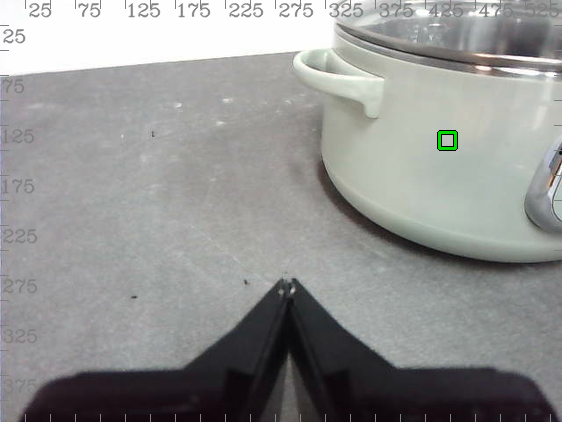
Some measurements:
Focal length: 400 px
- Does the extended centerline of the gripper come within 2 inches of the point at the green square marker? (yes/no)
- no
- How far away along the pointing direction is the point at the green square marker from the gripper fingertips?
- 4.1 inches
